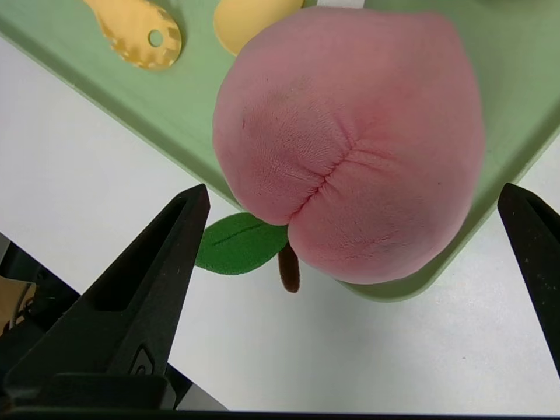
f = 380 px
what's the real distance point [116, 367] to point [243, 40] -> 19.0 centimeters
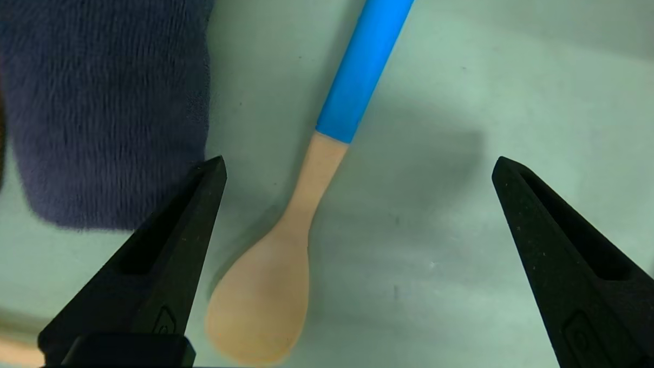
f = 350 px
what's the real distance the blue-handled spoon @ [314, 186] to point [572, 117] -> 10.8 centimeters
